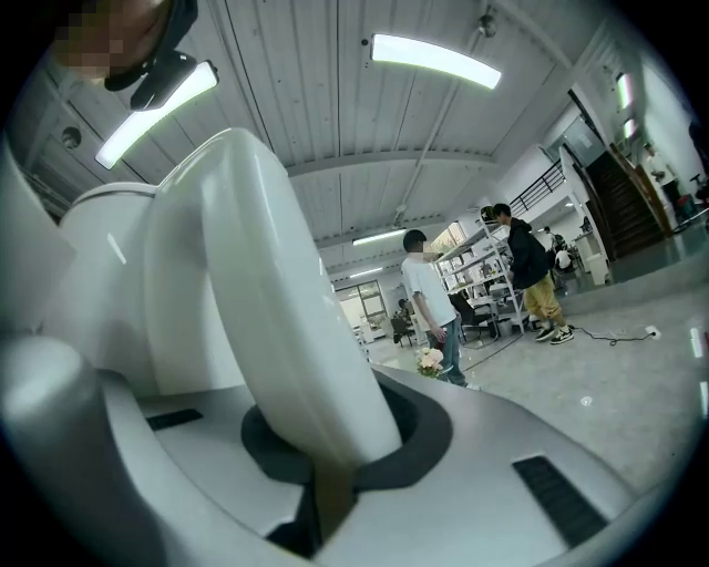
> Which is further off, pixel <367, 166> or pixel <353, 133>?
Pixel <367, 166>
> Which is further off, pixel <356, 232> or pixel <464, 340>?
Pixel <356, 232>
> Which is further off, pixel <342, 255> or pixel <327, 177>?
Pixel <342, 255>
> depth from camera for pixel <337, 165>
5.6 feet
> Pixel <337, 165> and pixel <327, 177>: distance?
1.3 feet
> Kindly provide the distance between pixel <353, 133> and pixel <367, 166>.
1.4 feet
